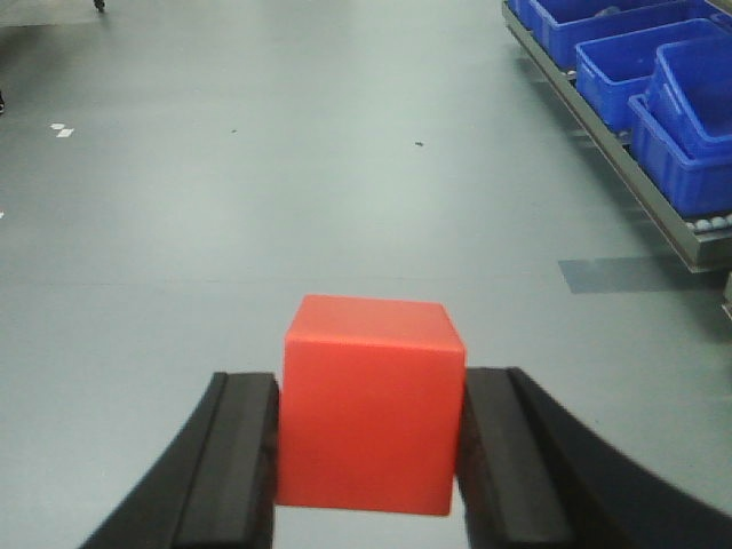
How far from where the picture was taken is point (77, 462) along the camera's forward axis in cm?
116.7

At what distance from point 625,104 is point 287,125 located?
1297 millimetres

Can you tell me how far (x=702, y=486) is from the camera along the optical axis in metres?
1.081

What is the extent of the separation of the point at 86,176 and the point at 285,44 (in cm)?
144.7

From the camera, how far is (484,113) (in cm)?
231.0

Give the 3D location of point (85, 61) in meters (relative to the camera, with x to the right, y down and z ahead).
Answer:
(-1.552, -1.084, 3.171)

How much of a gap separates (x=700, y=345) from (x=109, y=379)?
137.3 centimetres

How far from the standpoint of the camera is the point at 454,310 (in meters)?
1.400

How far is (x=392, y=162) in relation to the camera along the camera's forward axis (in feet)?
6.783

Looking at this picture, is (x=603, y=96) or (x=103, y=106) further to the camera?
(x=103, y=106)

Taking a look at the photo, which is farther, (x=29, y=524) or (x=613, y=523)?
(x=29, y=524)

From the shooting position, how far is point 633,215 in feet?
5.485

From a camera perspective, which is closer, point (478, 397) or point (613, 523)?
point (613, 523)

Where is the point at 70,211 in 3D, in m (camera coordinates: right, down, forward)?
(-1.054, -0.163, 2.044)

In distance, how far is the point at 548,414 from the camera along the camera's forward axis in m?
0.102

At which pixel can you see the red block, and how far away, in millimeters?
(372, 400), 116 millimeters

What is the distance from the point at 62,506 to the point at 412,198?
125.9cm

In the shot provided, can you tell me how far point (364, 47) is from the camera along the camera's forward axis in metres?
3.094

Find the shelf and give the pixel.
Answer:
(618,154)
